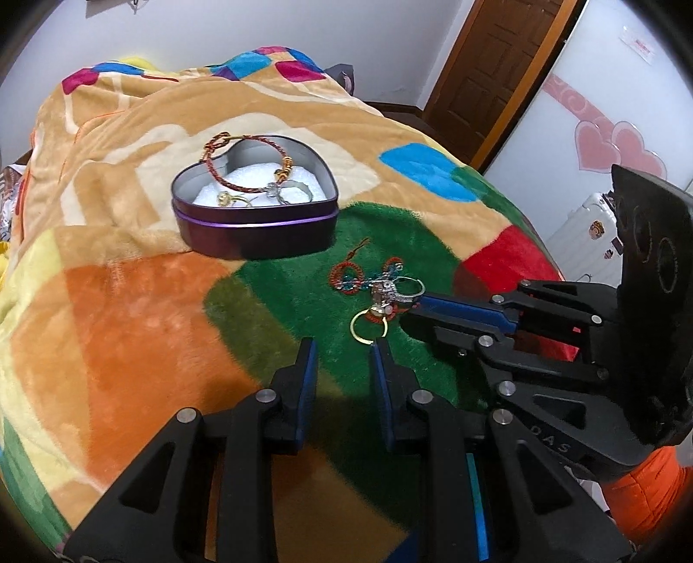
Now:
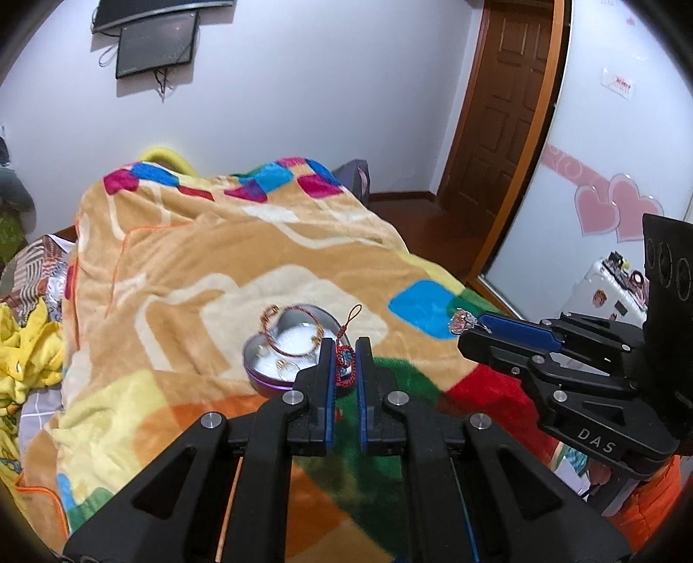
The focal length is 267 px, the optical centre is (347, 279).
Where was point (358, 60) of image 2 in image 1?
out of view
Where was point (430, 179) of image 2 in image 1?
[418, 95]
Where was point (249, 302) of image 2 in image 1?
[200, 150]
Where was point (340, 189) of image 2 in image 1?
[323, 76]
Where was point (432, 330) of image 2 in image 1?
[437, 189]
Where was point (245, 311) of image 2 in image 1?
[193, 157]
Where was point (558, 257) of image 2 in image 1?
[551, 185]
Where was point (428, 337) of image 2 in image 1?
[432, 194]
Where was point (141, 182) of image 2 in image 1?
[101, 74]
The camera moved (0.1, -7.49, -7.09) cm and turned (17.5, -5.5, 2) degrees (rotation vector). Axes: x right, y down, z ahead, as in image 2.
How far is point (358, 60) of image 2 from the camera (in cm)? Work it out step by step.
Match in image 1: out of view, so can't triangulate
Depth ~ 117.1 cm
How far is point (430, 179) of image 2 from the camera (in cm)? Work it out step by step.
Match in image 1: (418, 95)
Lens distortion: too large to triangulate
Depth ~ 214.4 cm
